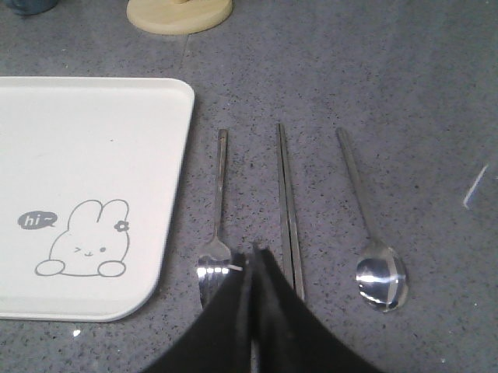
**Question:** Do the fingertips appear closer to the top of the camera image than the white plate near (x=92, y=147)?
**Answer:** no

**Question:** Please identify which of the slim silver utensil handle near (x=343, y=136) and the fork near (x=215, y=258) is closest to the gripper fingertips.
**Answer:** the fork

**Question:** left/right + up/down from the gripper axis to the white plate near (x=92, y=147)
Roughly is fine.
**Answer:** left: 0.15 m; down: 0.03 m

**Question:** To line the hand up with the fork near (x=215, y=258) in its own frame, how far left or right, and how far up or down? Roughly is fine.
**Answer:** left: 0.03 m; down: 0.09 m

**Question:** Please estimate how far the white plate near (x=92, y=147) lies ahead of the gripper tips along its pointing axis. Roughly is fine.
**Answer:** about 0.26 m

